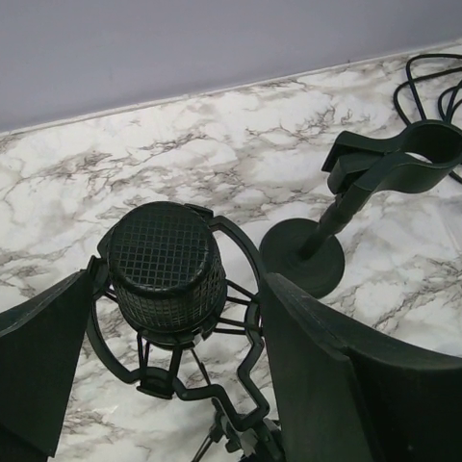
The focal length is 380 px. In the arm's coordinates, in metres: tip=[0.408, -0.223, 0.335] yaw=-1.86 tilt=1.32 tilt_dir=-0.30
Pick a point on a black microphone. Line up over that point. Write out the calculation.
Black microphone: at (169, 274)
Spot straight below the gripper: (178, 283)
Gap right in the image: about -0.002 m
Gap up in the image: about -0.006 m, ignoring height (the point only appears above the landing spot because of the viewpoint)
Image right, in the arm's axes = (cos(yaw), sin(yaw)) = (cos(-1.86), sin(-1.86)) = (-0.285, -0.958)
Image up, in the arm's axes = (-sin(yaw), cos(yaw)) = (0.958, -0.285)
Move = gap right * image right + gap up * image up = -0.002 * (-0.285, -0.958) + (-0.006) * (0.958, -0.285) = (-0.005, 0.004) m
New position = tip + move = (0.408, -0.223) + (-0.005, 0.004) = (0.403, -0.219) m
Distance to move = sqrt((-0.005)^2 + 0.004^2) = 0.006 m
Lined up to begin with (within 0.02 m)? 0.006 < 0.02, so yes
